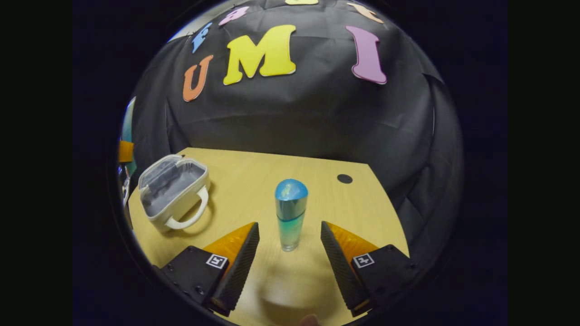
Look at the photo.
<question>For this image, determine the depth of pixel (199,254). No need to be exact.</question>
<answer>7cm</answer>
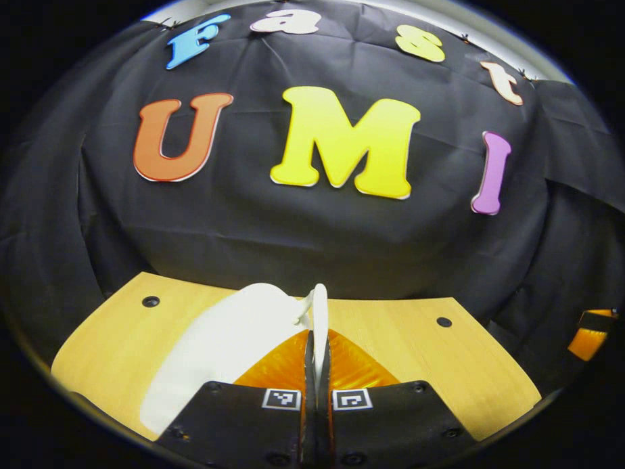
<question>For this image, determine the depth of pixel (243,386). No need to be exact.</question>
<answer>6cm</answer>
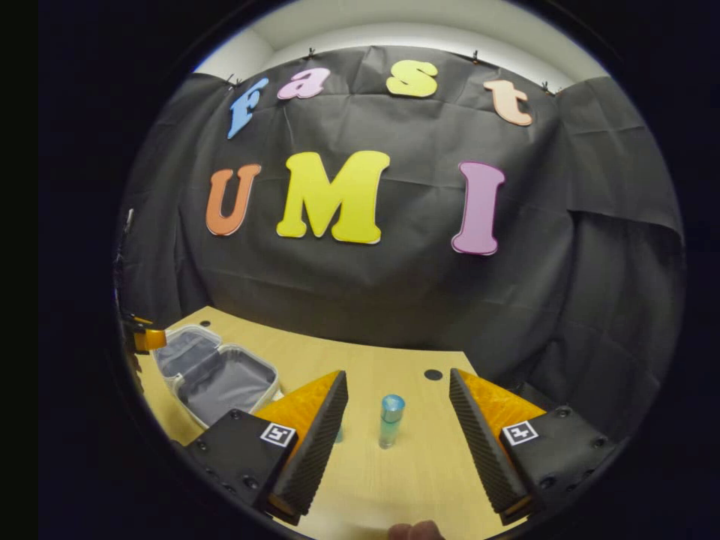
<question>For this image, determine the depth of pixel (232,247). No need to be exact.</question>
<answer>78cm</answer>
